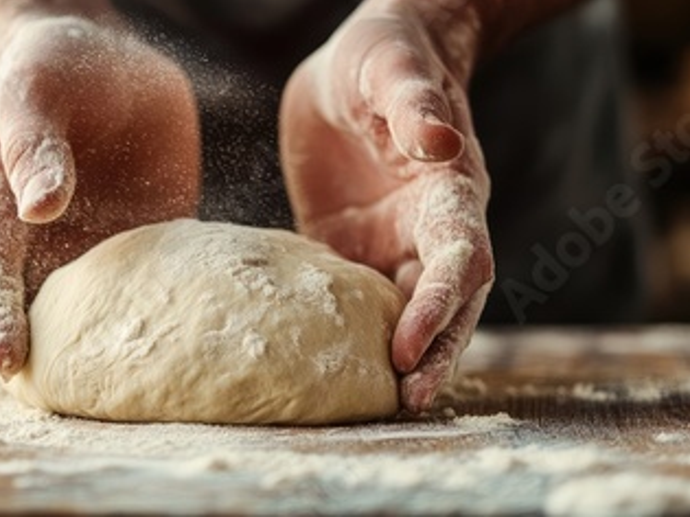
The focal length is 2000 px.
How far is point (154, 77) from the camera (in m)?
1.104
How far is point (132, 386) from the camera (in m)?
0.990
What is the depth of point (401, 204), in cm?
110.3
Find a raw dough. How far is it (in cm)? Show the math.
Pixel: (211, 329)
Endpoints: (31, 329), (391, 329)
Size in pixels = 391 - 31 = 360 px
Physical size: about 18.0 cm
Depth = focal length * physical size / size in pixels = 2000 * 18.0 / 360 = 100.0 cm
